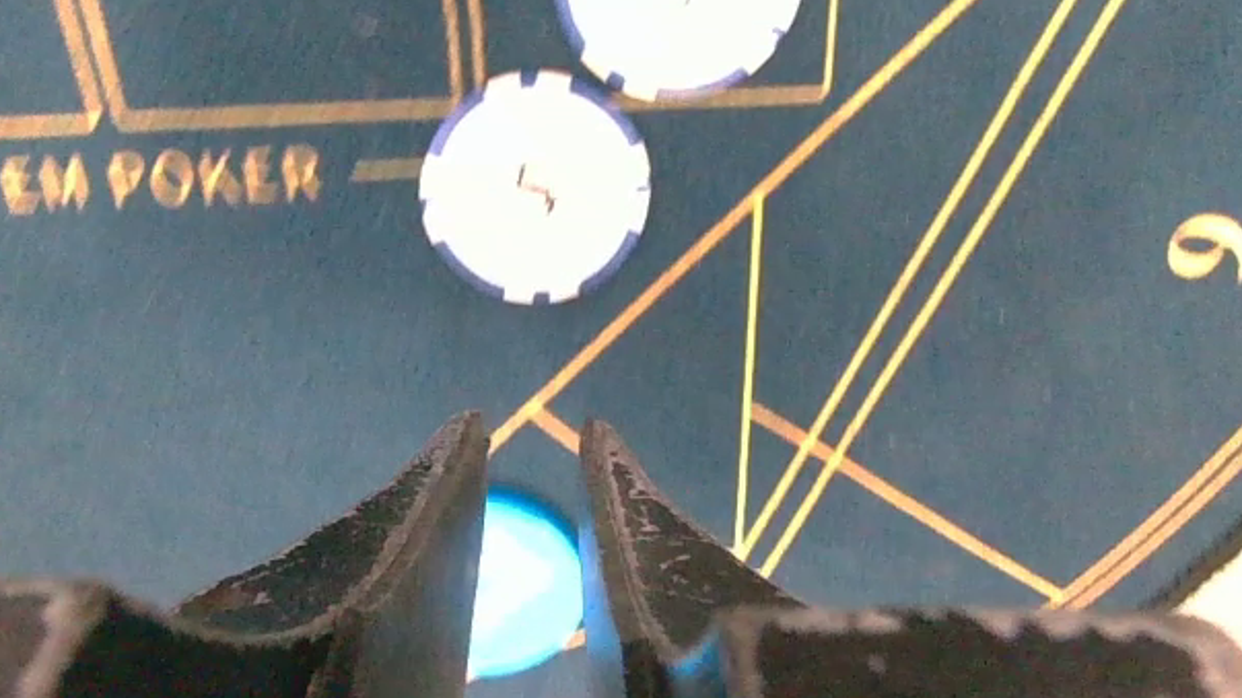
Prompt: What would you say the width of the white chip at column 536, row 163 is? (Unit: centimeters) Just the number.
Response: 4.1

